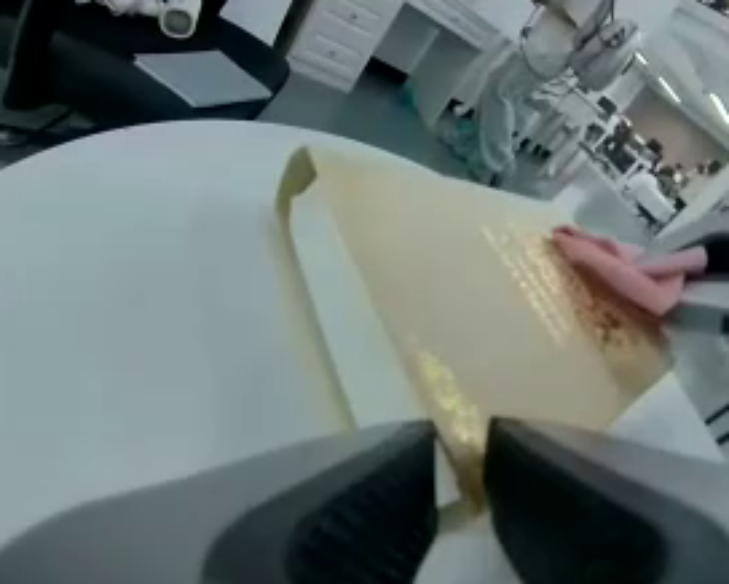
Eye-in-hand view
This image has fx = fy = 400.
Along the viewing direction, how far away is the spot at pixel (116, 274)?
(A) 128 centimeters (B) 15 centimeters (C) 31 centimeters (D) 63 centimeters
(B)
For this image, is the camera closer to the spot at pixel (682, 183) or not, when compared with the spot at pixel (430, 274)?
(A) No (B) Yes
(A)
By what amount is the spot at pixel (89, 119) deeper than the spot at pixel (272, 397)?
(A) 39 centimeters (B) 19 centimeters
(A)
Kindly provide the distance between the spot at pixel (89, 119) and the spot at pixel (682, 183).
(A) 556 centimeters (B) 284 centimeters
(A)
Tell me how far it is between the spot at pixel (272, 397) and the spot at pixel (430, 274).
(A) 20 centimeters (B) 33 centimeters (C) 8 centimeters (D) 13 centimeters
(C)
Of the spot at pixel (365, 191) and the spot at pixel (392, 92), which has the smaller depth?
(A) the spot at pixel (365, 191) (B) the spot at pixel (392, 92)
(A)
